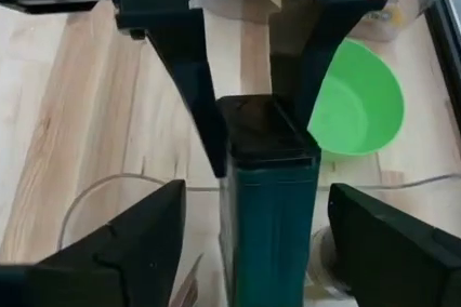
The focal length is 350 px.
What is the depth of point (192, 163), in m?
0.30
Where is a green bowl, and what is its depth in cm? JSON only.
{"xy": [357, 118], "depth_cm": 33.8}
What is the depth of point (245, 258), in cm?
13.1
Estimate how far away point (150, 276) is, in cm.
7.3
